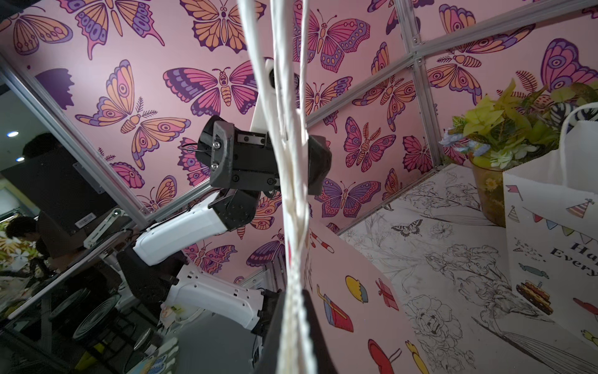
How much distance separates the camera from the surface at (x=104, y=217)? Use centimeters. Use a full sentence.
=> The image puts the surface at (x=104, y=217) at a depth of 72.0 centimeters.
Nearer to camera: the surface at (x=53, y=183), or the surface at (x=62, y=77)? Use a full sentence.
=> Between the surface at (x=53, y=183) and the surface at (x=62, y=77), the one closer to the camera is the surface at (x=62, y=77).
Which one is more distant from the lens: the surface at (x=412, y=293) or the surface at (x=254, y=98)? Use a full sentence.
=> Comparing the surface at (x=254, y=98) and the surface at (x=412, y=293), the more distant object is the surface at (x=254, y=98).
